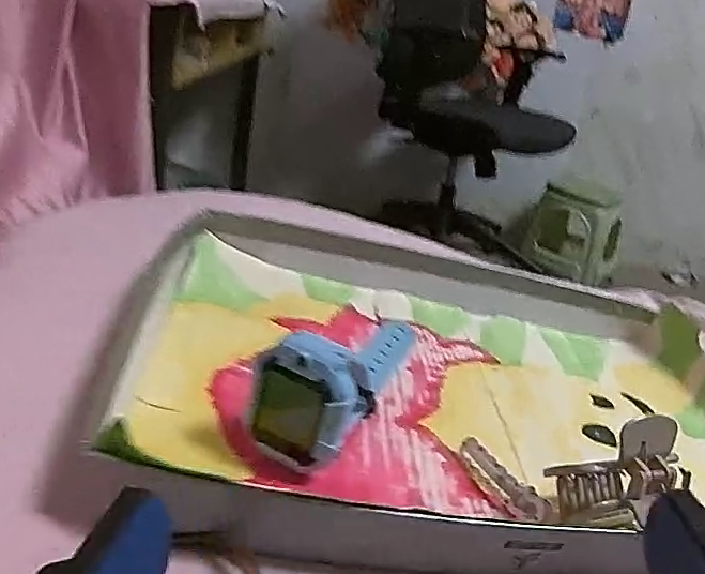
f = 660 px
Give me the depth of the blue smartwatch located at <312, 392>. Answer in a sentence. The blue smartwatch located at <312, 392> appears at a camera distance of 24.4 cm.
Is the shallow white box located at <516, 553> nearer to the point the photo was taken from than the surface at <103, 191>? yes
camera to the surface at <178, 513> distance pls
Answer in a sentence. The camera sees the surface at <178, 513> at a depth of 20.9 cm.
Depth estimate for the surface at <463, 316>, please. Answer in a sentence. The camera's distance to the surface at <463, 316> comes out to 43.8 cm.
Is the surface at <695, 425> in front of the surface at <186, 493>, as seen from the camera? no
Report the depth value at the surface at <554, 178>. Answer in a sentence. The surface at <554, 178> sits 210.6 cm from the camera.
